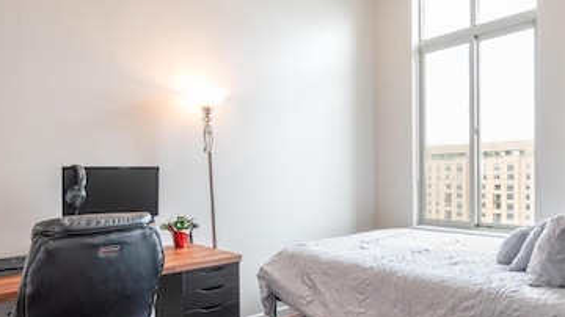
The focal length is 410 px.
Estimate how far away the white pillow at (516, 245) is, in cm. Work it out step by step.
Edge pixels: (524, 226), (501, 265)
Physical span: about 26.4 cm
Span in the image = sqrt((524 - 501)^2 + (265 - 226)^2) = 45 px
Depth = focal length * physical span / span in the image = 410 * 26.4 / 45 = 240.5 cm
